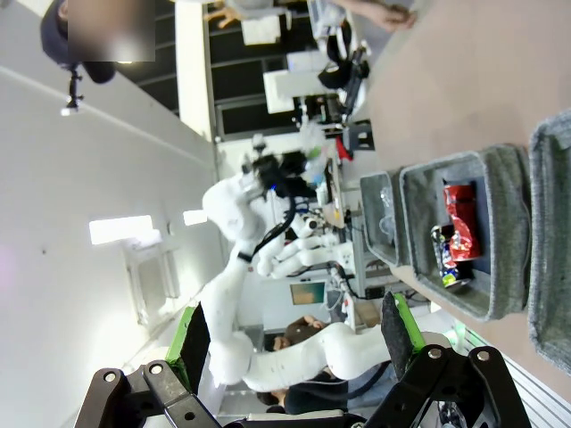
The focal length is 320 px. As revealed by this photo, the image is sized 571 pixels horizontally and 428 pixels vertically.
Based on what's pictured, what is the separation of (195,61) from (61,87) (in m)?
4.064

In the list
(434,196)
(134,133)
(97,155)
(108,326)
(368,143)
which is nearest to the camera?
(434,196)

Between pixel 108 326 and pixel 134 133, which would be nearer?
pixel 108 326

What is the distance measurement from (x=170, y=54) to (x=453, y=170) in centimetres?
598.0

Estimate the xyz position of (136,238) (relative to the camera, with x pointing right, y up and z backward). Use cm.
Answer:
(-135.3, -15.1, -279.2)

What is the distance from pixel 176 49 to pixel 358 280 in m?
5.214

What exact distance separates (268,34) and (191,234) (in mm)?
3948

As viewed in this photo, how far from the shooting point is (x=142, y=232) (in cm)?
292.4

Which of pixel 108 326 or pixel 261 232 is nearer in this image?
pixel 261 232

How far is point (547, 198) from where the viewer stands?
0.242 metres

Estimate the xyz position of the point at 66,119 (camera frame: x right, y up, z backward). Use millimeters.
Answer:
(-1555, 731, -1898)

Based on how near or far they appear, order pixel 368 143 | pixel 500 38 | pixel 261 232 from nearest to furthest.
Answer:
pixel 500 38
pixel 261 232
pixel 368 143

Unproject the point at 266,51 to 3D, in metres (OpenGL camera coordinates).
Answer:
(-0.339, 3.316, -5.761)

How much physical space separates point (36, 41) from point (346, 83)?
2019 mm

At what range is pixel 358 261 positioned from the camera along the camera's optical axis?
221.9 cm

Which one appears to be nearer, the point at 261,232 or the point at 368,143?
the point at 261,232

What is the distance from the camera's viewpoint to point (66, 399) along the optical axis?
141.6 cm

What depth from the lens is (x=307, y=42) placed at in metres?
5.448

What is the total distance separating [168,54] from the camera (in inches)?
203.08

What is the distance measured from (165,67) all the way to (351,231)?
485.9 cm

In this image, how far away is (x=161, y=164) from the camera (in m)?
3.666

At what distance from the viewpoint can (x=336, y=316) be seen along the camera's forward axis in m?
2.691

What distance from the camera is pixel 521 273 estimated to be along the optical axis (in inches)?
12.97
